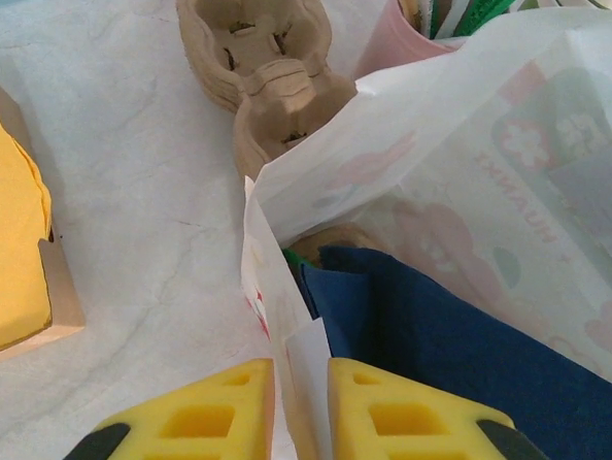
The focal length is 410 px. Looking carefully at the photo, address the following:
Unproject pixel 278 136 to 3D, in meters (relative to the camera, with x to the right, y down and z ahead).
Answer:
(-0.022, -0.074, 0.321)

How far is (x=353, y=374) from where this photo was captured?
0.080 m

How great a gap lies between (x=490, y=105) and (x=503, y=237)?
7.2 cm

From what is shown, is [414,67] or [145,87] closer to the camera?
[414,67]

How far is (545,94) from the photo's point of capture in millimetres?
137

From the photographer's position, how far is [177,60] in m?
0.377

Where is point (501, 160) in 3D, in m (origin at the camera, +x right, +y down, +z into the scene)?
(0.083, -0.030, 0.172)

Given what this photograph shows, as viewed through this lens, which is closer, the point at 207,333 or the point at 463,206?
the point at 463,206

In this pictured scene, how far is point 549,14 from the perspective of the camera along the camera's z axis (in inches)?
4.23

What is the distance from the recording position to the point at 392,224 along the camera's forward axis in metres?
0.275

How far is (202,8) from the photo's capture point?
0.306 m

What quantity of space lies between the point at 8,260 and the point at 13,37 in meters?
0.215

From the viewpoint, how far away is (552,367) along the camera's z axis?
5.53 inches

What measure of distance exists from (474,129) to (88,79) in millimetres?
339

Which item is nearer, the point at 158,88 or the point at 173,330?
the point at 173,330

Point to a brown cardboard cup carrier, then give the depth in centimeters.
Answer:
(257, 50), 33.8 centimeters

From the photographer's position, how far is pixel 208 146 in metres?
0.362

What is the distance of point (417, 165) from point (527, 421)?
0.127 metres
